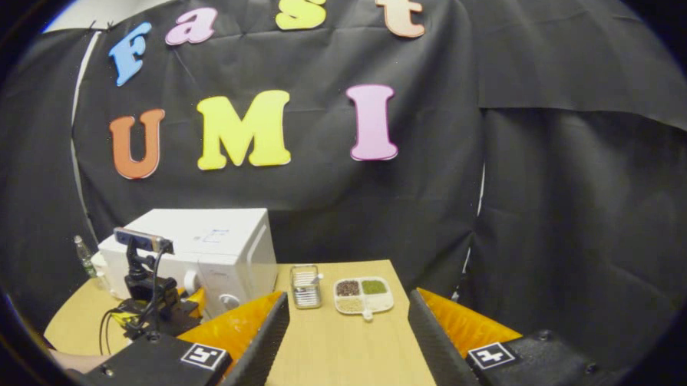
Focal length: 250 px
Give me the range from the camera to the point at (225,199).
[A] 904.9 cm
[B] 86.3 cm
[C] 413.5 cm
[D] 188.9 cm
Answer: [B] 86.3 cm
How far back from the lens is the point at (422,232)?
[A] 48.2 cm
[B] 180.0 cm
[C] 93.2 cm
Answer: [C] 93.2 cm
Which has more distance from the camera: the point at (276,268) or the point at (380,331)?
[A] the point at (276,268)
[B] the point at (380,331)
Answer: [A] the point at (276,268)
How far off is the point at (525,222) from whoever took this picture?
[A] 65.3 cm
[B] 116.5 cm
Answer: [A] 65.3 cm
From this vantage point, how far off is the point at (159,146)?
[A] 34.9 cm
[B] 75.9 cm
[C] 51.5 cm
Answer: [B] 75.9 cm
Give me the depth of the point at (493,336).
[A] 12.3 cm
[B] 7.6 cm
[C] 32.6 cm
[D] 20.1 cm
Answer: [B] 7.6 cm
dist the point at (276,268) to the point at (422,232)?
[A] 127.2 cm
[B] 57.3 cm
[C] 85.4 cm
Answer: [B] 57.3 cm
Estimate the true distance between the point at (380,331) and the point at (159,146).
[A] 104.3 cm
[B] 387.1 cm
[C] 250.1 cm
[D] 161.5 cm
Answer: [A] 104.3 cm
